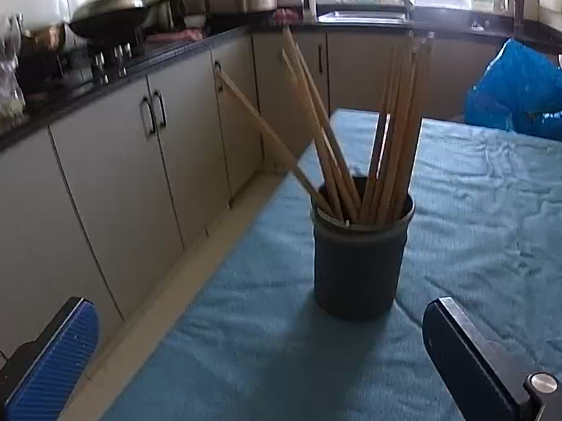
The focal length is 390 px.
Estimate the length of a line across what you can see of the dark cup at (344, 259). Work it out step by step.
True span ≈ 7.1 cm
Endpoints: (313, 260), (402, 258)
Apparent span = sqrt((402 - 313)^2 + (260 - 258)^2) = 89 px
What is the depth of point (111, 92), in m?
0.97
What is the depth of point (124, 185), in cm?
108.0
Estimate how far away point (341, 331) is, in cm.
29.8
